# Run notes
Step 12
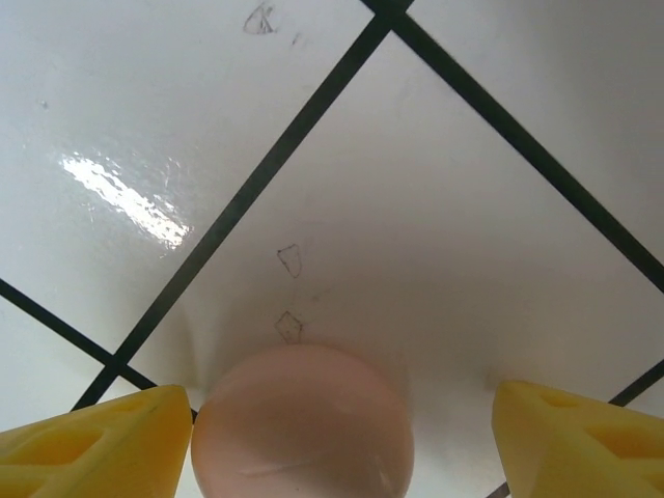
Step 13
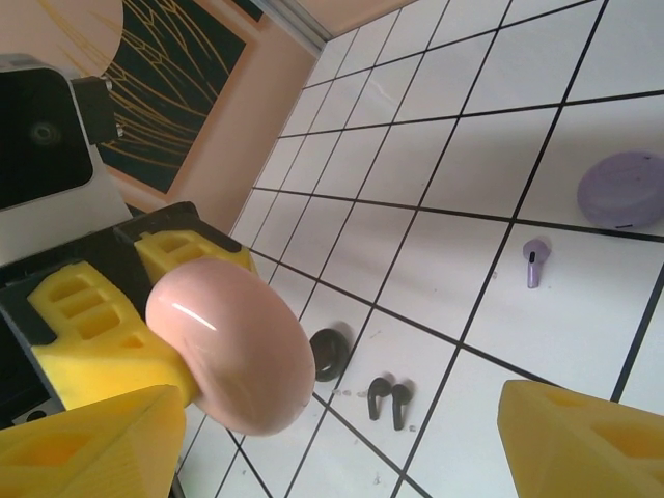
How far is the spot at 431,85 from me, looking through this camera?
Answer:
Looks like 44.9 centimetres.
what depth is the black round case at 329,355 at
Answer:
Looks like 36.9 centimetres.
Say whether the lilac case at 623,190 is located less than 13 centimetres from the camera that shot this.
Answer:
No.
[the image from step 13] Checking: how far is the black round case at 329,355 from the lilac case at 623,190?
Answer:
About 25.2 centimetres.
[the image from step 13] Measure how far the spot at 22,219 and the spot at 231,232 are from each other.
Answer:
Best guess: 57.1 centimetres.
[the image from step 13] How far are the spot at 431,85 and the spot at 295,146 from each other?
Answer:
Around 26.6 centimetres.
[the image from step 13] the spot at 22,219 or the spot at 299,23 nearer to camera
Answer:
The spot at 22,219 is the nearer one.
